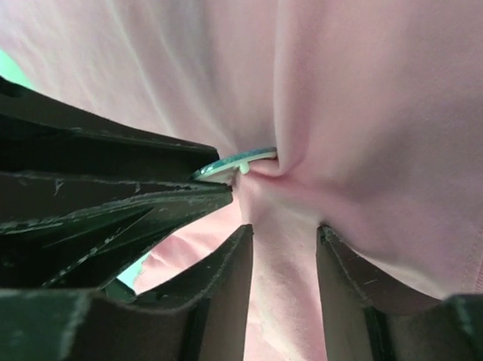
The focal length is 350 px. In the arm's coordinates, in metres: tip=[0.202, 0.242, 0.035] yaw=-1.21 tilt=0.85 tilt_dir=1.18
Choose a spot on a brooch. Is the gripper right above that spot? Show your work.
Brooch: pixel (231, 164)
Where the gripper would land: (301, 223)
Offset right in the picture ≈ -0.023 m
Offset up in the picture ≈ 0.028 m
Picture right, in the arm's axes = (cos(yaw), sin(yaw)) = (cos(-1.21), sin(-1.21)) = (0.353, -0.936)
Picture up, in the arm's axes = (-sin(yaw), cos(yaw)) = (0.936, 0.353)
Move = offset right × picture right + offset up × picture up = -0.023 × (0.353, -0.936) + 0.028 × (0.936, 0.353) = (0.018, 0.031) m
Goal = tip + move = (0.202, 0.242) + (0.018, 0.031) = (0.220, 0.273) m
Distance to move = √(0.018² + 0.031²) = 0.036 m
Lined up (within 0.02 m)? 0.036 ≥ 0.02, so no
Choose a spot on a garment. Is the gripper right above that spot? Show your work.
Garment: pixel (398, 112)
Where the gripper would land: (301, 223)
Offset right in the picture ≈ 0.040 m
Offset up in the picture ≈ 0.052 m
Picture right, in the arm's axes = (cos(yaw), sin(yaw)) = (cos(-1.21), sin(-1.21)) = (0.353, -0.936)
Picture up, in the arm's axes = (-sin(yaw), cos(yaw)) = (0.936, 0.353)
Move = offset right × picture right + offset up × picture up = 0.040 × (0.353, -0.936) + 0.052 × (0.936, 0.353) = (0.063, -0.019) m
Goal = tip + move = (0.202, 0.242) + (0.063, -0.019) = (0.265, 0.223) m
Distance to move = √(0.063² + (-0.019)²) = 0.066 m
Lined up (within 0.02 m)? 0.066 ≥ 0.02, so no
